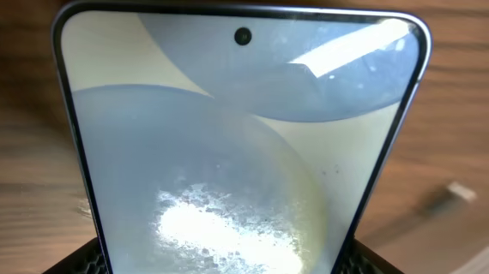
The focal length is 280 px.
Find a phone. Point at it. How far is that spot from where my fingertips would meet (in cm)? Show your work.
Where the fingertips would meet: at (212, 253), depth ≈ 9.5 cm
Phone: at (238, 102), depth ≈ 6.2 cm
Forward = object depth - fingertip depth = 6.2 - 9.5 = -3.3 cm
Right of the fingertips ≈ 0.6 cm
Down from the fingertips ≈ -4.5 cm
Total distance = sqrt(forward^2 + right^2 + down^2) = sqrt((-3.3)^2 + 0.6^2 + (-4.5)^2) = 5.6 cm
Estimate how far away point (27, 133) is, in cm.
7.9
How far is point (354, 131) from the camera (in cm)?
6.5
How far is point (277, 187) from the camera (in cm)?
7.2
